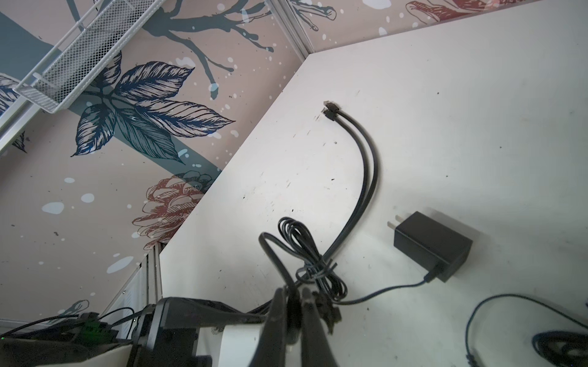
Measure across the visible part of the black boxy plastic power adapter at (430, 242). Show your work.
Physical size ≈ 3.9 cm
Opposite edges: (417, 262), (443, 225)
Apparent size = √((443 − 417)² + (262 − 225)²) = 45 px
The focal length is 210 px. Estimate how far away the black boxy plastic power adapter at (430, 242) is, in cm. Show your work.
Distance from the camera = focal length × physical size ÷ apparent size = 210 × 3.9 ÷ 45 = 18.2 cm
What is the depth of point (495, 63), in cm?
25.9
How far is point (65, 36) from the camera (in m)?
0.411
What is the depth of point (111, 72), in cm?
46.3
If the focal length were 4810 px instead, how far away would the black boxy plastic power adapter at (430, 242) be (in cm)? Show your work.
Distance from the camera = focal length × physical size ÷ apparent size = 4810 × 3.9 ÷ 45 = 416.9 cm
